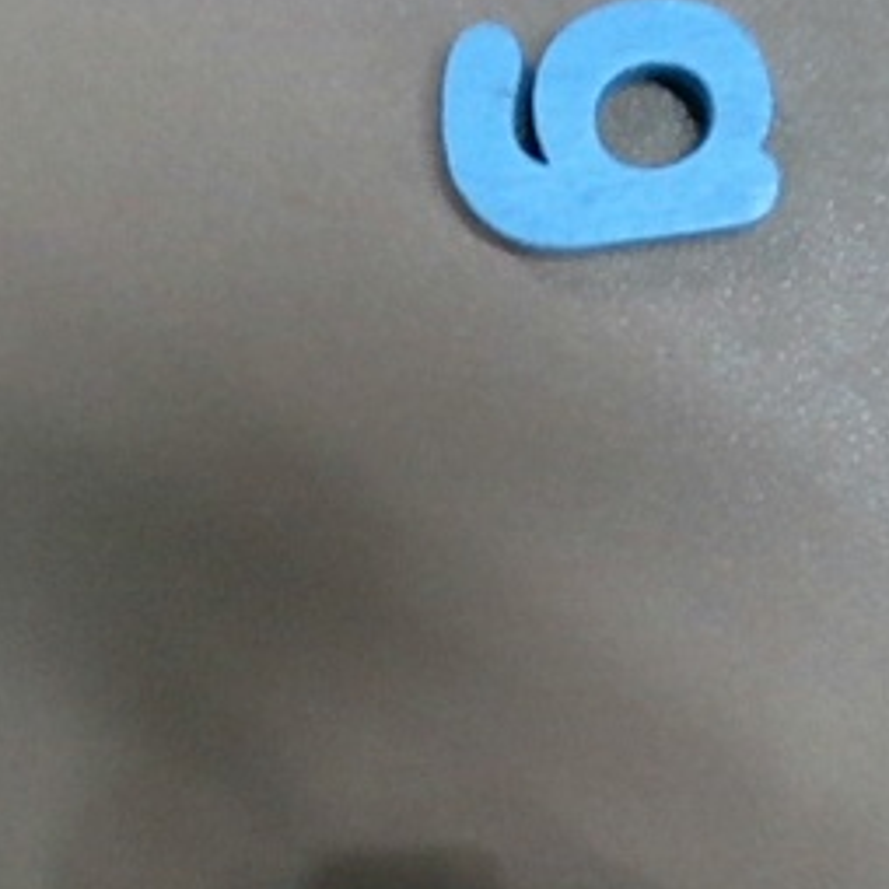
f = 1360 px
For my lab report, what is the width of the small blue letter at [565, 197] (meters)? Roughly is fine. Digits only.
0.02
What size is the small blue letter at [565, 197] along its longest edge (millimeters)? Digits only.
32
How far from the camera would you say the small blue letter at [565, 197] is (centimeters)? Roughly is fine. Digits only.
14
